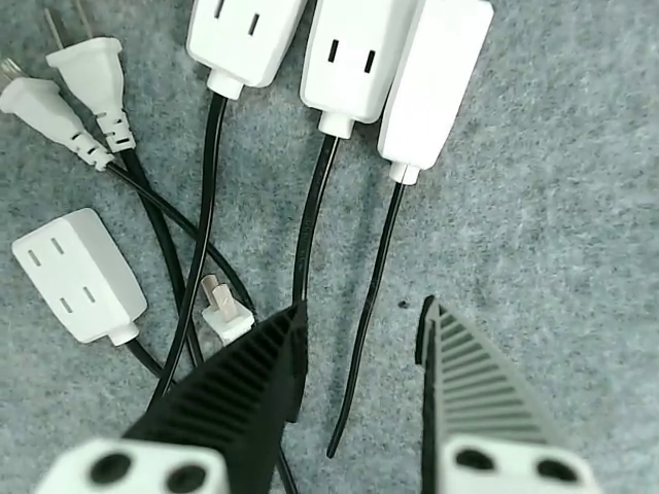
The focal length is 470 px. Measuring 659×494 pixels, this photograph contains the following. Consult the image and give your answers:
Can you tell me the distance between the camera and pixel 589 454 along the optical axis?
0.609 feet

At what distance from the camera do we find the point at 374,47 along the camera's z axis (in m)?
0.139

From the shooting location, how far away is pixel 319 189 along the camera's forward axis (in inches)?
6.39

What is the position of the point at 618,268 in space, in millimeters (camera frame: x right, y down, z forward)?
(104, 9, 165)

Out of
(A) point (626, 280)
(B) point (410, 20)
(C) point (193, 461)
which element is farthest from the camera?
(A) point (626, 280)

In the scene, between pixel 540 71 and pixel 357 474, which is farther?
pixel 357 474

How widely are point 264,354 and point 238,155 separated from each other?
0.086 meters

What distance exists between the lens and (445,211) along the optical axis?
16.7 cm

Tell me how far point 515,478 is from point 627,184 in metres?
0.128

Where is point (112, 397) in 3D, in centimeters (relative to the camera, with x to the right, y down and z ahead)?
(-9.2, 6.9, 20.8)

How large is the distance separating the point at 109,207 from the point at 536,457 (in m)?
0.167

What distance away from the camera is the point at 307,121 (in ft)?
0.539

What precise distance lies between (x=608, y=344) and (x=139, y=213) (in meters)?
0.183

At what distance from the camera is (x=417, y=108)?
134 millimetres

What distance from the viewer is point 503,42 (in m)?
0.151

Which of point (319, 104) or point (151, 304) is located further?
point (151, 304)

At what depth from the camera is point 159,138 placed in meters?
0.173

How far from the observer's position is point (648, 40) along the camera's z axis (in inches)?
5.73

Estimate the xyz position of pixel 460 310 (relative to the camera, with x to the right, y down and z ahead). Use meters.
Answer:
(0.052, 0.026, 0.177)

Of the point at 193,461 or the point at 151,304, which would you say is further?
the point at 151,304

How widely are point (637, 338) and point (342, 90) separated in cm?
13.8

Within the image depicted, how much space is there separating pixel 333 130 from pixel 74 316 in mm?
120

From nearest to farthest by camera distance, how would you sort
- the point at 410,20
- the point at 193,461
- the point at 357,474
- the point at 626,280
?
the point at 193,461, the point at 410,20, the point at 626,280, the point at 357,474
